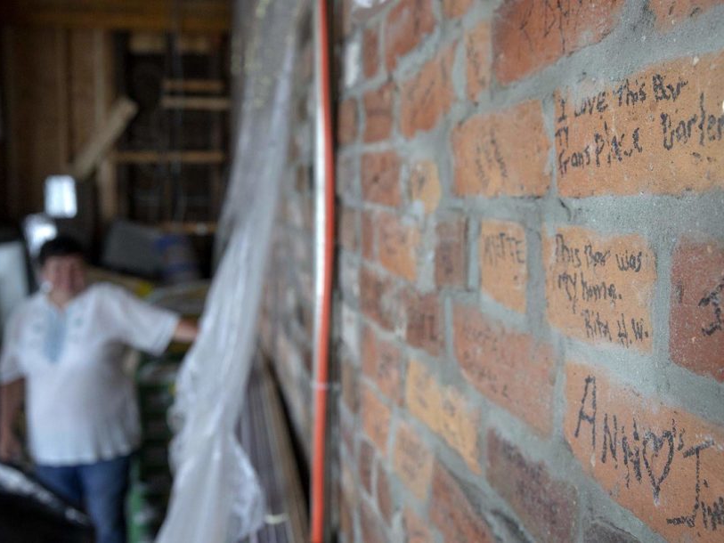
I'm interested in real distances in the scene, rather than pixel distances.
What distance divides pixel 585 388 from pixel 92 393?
2.47 metres

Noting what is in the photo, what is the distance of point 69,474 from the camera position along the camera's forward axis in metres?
2.80

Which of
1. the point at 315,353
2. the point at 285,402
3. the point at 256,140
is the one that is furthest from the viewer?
the point at 285,402

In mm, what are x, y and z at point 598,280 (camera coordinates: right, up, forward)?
(160, -6, 484)

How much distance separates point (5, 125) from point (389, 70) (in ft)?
16.2

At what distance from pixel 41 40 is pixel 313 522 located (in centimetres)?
481

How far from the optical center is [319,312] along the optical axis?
1.30m

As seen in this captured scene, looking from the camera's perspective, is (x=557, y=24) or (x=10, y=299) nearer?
(x=557, y=24)

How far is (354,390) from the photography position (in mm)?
1185

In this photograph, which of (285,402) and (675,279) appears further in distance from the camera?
(285,402)

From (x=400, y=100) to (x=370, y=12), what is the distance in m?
0.19

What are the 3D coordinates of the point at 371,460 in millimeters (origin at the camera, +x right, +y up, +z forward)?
(15, -281, 1076)

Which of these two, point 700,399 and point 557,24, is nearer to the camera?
point 700,399

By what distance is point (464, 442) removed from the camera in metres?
0.73

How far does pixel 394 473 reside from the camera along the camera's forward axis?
3.15ft

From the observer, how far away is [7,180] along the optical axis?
5.15 meters

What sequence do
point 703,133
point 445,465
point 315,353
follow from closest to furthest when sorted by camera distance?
point 703,133 → point 445,465 → point 315,353

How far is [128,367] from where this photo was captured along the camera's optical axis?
9.99 ft

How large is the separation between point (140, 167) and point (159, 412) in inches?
112

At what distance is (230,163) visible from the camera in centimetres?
532

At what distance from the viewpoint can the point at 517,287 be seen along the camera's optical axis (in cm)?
61

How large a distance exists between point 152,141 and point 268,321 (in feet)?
10.2

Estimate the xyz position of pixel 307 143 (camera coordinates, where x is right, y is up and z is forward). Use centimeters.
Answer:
(-12, 29, 163)
